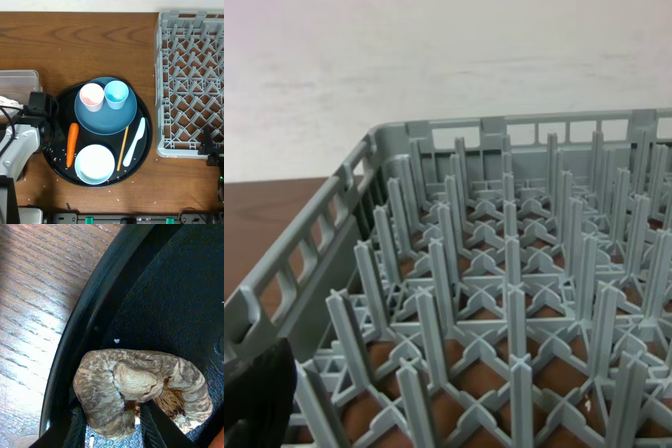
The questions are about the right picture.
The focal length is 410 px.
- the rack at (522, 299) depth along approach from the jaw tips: 126 mm
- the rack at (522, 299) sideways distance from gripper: 16 mm to the right
